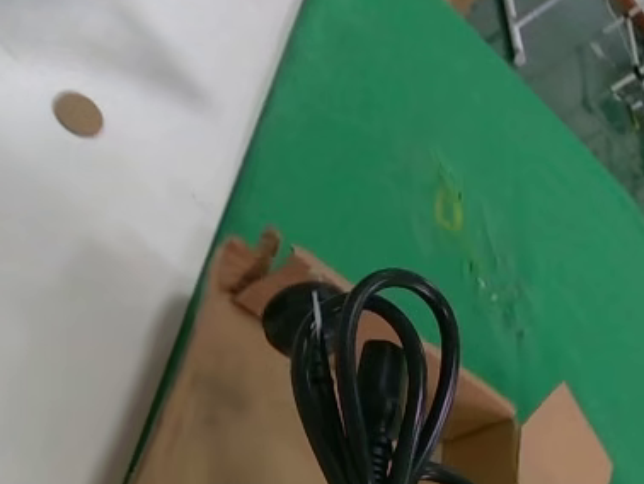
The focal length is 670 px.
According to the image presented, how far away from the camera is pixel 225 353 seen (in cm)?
32.7

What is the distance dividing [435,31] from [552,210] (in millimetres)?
213

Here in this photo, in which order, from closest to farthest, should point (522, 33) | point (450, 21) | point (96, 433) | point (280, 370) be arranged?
point (96, 433)
point (280, 370)
point (450, 21)
point (522, 33)

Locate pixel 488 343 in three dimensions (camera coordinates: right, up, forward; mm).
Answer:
(124, -76, 496)

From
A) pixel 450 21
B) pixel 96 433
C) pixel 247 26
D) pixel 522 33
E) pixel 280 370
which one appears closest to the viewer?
pixel 96 433

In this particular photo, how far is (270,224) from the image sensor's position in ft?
1.29

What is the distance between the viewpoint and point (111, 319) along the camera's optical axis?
0.30 m

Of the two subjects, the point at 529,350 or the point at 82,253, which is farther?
the point at 529,350

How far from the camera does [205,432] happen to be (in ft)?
0.98

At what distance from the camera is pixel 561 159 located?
0.75 metres

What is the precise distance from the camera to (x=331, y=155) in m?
0.47

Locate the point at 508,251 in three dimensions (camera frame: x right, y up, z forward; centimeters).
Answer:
(16.1, -0.9, 57.6)

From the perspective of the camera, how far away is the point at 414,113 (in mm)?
573

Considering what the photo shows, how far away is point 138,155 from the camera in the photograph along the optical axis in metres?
0.36

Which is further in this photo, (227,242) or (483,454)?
(483,454)

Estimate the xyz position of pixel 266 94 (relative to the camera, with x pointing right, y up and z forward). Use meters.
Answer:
(-0.037, 0.098, 0.457)

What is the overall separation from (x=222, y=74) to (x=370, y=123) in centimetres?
13.2

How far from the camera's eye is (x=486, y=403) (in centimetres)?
37.6

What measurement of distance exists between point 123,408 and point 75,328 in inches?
1.61

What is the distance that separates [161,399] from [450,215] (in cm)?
31.1

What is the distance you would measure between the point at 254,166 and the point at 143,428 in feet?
0.59

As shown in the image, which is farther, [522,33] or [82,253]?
[522,33]

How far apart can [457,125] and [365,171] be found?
0.17m
